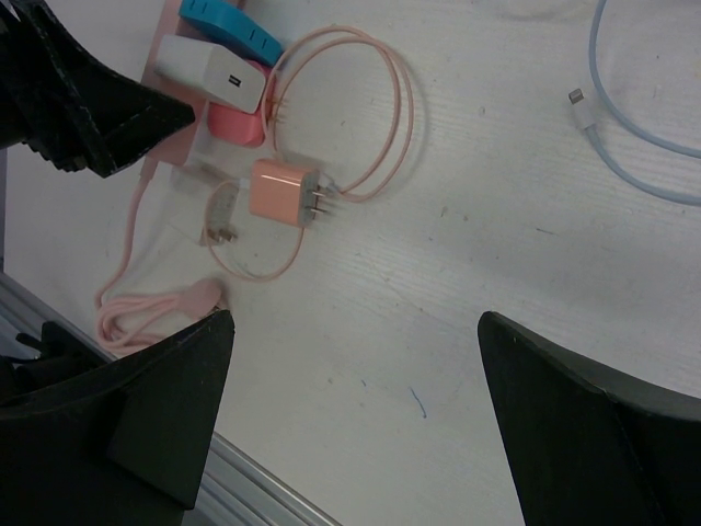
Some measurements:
In the image, should the pink charger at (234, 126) move up or down to reach the blue socket block at (217, 19)?
Answer:
up
Tell me: right or left, which direction moves the gripper away from the blue socket block at (217, 19)?
Answer:
right
Hey, can you tell me whether the gripper is to the left of the pink charger? Return a boolean.
Answer:
false
